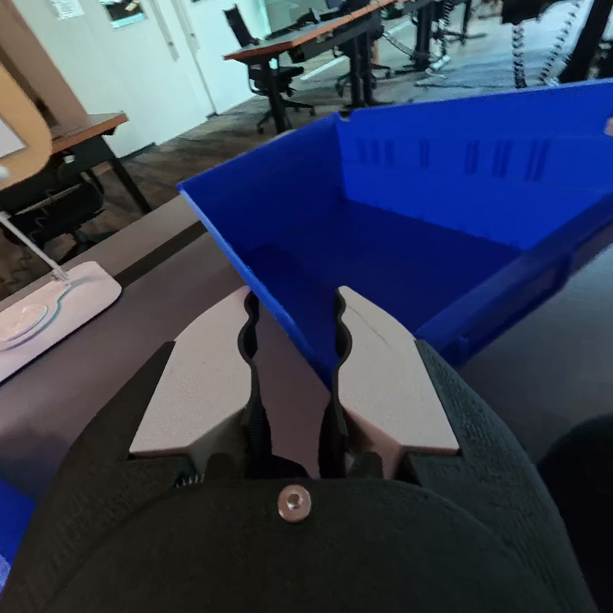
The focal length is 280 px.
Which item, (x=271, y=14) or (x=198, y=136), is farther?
(x=271, y=14)

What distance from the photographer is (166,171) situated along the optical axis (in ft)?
10.08

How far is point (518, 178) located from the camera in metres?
0.21

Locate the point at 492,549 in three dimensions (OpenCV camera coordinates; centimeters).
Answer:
(2.9, 3.8, 4.4)

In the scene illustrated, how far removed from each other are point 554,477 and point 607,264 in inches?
7.63

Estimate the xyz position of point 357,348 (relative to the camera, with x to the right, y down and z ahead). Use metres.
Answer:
(0.016, 0.014, 0.090)

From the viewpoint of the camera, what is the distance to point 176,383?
0.249 feet

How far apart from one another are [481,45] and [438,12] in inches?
30.80

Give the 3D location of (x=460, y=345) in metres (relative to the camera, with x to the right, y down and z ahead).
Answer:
(0.069, 0.018, 0.128)

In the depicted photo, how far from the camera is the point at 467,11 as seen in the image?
351.0cm

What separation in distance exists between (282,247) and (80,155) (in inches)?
57.96

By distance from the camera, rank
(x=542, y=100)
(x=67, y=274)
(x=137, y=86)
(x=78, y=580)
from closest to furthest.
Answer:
(x=78, y=580)
(x=542, y=100)
(x=67, y=274)
(x=137, y=86)

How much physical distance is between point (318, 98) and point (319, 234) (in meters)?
4.21

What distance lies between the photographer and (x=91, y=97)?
10.920ft

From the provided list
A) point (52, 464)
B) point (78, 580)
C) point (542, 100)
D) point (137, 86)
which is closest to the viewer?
point (78, 580)

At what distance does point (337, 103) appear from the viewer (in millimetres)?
3282

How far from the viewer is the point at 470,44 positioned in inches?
142.65

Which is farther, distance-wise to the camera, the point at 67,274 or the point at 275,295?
the point at 67,274

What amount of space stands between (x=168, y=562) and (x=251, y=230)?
13.04 inches

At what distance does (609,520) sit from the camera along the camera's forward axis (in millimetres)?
123

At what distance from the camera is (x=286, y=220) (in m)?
0.36

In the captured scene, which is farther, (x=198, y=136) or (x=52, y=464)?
(x=198, y=136)

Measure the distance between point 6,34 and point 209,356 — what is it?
226.34 inches
